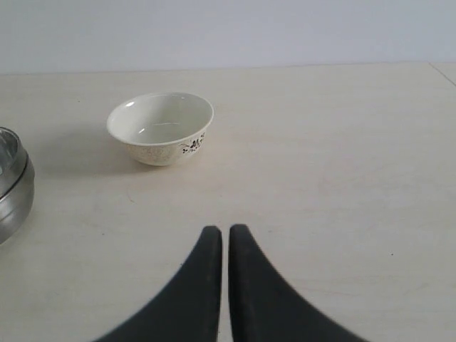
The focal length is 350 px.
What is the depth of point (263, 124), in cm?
50.3
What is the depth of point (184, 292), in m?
0.076
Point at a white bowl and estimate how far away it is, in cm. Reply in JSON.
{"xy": [160, 127], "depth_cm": 47.2}
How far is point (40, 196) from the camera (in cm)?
38.7
